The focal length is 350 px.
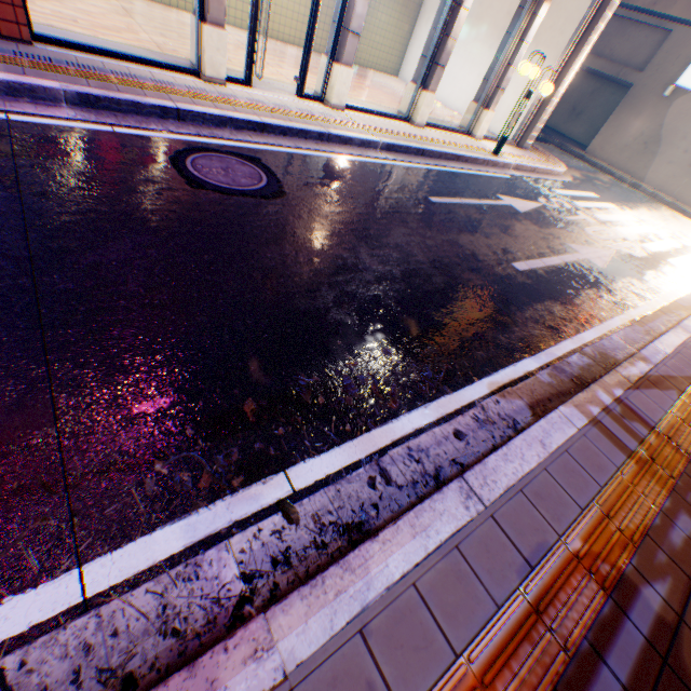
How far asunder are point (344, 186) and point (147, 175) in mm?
2896

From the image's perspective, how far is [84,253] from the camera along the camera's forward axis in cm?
287

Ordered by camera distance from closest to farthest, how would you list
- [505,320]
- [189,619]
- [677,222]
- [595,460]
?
[189,619] < [595,460] < [505,320] < [677,222]

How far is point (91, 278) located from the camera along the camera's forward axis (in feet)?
8.88

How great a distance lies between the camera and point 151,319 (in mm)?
2613

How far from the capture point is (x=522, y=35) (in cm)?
971

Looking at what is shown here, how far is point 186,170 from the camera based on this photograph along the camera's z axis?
14.4ft

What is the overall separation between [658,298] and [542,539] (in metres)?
6.91

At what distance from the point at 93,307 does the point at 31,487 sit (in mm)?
1319

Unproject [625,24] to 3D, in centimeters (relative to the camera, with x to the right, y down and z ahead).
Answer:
(1418, -1626, 1748)

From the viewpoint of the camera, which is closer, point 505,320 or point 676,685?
point 676,685

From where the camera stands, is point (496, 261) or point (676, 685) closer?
point (676, 685)

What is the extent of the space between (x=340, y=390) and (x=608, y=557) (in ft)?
6.62

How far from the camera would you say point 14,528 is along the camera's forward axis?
5.15ft

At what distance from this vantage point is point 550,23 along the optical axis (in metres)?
11.4

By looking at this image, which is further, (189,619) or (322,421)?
(322,421)

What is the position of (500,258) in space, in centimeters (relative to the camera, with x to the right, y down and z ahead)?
(250, -140, 557)

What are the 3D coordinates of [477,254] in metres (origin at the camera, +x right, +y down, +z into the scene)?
(2.07, -1.43, 5.41)

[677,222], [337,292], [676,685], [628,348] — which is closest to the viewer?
[676,685]

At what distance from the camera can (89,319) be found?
245 centimetres

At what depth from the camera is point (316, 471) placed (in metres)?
2.19

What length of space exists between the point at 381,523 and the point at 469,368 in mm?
1842

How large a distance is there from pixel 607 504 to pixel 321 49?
57.4 ft
